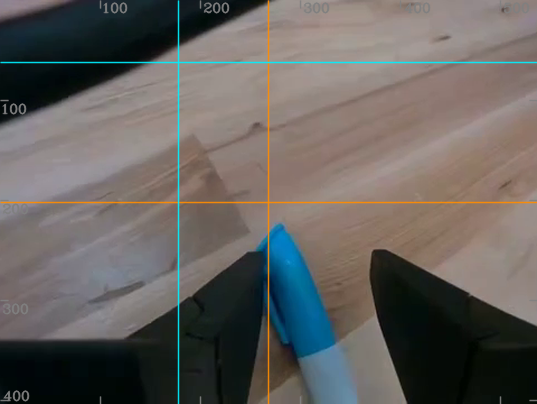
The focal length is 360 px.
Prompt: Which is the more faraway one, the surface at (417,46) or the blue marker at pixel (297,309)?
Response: surface at (417,46)

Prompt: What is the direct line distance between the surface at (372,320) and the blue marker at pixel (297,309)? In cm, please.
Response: 3.1

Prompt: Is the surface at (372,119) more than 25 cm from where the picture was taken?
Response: no

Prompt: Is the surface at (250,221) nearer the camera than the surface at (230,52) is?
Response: yes

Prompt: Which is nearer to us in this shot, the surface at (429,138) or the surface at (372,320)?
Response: surface at (372,320)

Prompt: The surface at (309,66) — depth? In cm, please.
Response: 15.6

